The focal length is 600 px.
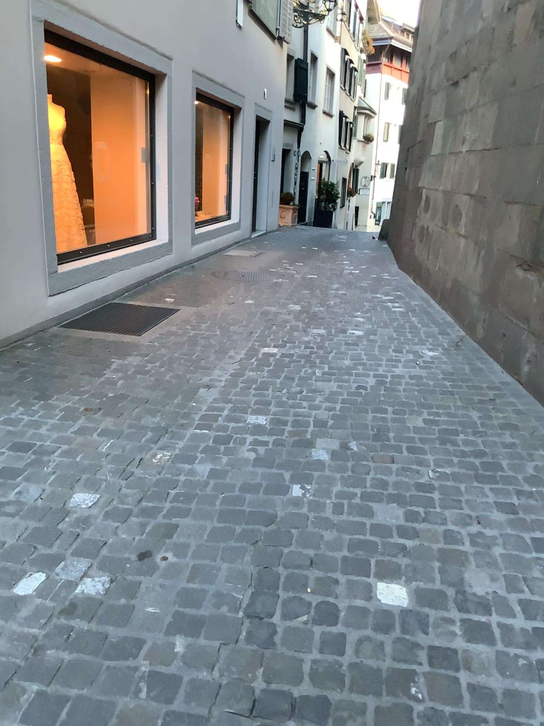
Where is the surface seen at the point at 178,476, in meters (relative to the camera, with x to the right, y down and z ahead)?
(-0.38, 0.50, 2.50)

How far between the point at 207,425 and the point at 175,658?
4.83 ft

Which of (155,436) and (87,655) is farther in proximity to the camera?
(155,436)

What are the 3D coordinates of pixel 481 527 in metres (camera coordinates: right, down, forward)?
(0.75, 0.61, 2.13)

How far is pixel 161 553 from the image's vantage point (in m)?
2.00

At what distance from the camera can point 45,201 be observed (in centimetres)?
411

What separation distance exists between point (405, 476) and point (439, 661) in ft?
3.18

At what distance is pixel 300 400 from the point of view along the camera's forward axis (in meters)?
3.29

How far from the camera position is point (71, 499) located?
89.6 inches

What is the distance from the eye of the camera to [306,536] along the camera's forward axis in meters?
2.09

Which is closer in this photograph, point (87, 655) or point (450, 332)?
point (87, 655)

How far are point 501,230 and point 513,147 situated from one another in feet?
1.79

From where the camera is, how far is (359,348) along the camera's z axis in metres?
4.21

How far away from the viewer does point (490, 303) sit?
4.20 meters

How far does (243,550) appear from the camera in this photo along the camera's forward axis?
2.01m

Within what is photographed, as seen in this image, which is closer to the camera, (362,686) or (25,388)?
(362,686)

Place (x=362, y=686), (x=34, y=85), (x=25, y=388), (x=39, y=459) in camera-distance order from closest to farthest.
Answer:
(x=362, y=686)
(x=39, y=459)
(x=25, y=388)
(x=34, y=85)

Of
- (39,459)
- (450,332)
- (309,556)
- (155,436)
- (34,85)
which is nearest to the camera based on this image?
(309,556)

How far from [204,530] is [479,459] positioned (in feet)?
4.12

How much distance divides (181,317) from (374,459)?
271 cm

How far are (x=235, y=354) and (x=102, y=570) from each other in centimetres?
228

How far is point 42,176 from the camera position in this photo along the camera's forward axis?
13.1 feet

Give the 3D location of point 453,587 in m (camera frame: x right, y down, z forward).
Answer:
(0.55, 0.70, 1.83)
